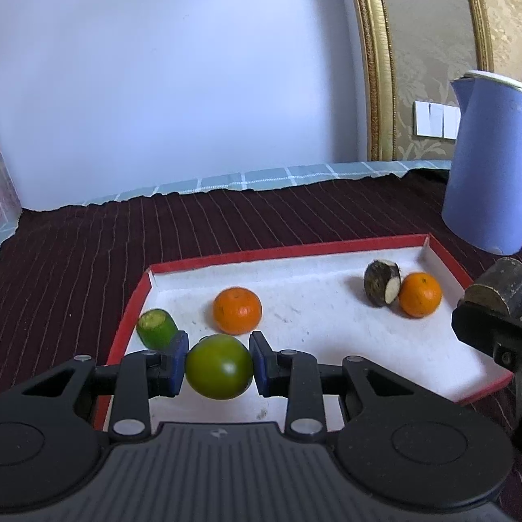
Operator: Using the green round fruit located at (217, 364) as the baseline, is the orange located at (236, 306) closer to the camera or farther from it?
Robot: farther
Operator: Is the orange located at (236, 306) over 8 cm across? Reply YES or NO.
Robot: NO.
